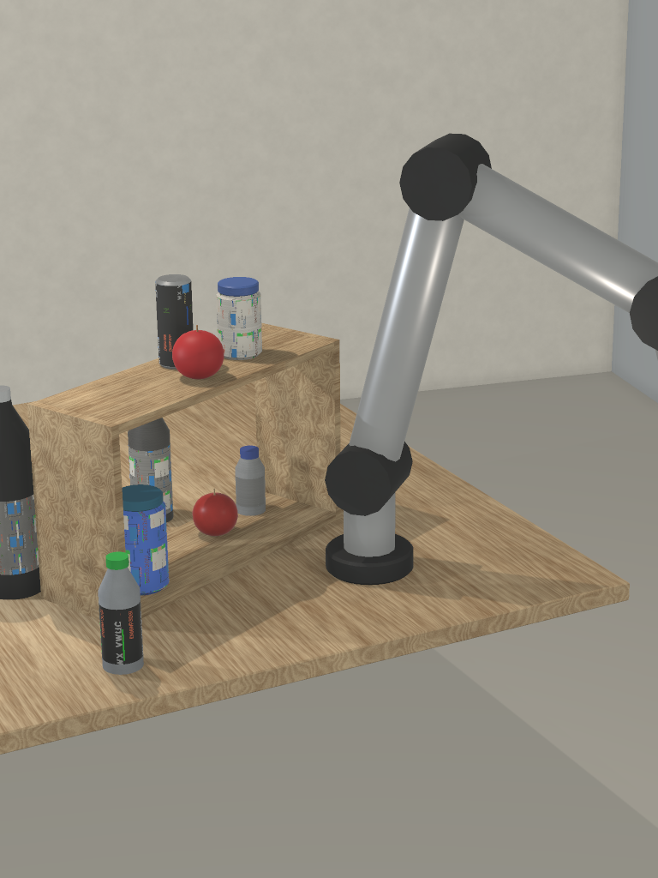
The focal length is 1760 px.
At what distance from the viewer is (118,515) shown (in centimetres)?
242.5

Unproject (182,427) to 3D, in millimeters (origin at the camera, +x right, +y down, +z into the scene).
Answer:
(-274, -22, 3274)

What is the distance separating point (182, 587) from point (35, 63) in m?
3.347

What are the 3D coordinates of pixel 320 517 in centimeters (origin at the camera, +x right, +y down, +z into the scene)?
(-1.4, 12.6, 282.0)

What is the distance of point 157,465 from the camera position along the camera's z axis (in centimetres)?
280.1

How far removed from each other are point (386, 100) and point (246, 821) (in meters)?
2.985

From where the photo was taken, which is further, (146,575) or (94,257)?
(94,257)

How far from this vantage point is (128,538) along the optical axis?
8.250 ft

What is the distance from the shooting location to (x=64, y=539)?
2.505 m

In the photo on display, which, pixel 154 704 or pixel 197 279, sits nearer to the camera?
pixel 154 704

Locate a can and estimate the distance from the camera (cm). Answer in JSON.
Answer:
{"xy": [172, 314], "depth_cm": 258.4}

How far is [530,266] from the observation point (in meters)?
6.242

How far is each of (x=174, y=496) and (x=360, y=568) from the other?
1.568 ft

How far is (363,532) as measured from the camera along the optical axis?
260.8 cm

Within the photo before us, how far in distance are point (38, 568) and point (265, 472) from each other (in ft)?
1.570

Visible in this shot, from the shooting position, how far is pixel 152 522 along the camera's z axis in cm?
251.1

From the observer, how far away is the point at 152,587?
2.544m

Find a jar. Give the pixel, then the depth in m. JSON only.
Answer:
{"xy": [146, 537], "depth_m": 2.514}

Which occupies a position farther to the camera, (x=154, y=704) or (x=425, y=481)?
(x=425, y=481)
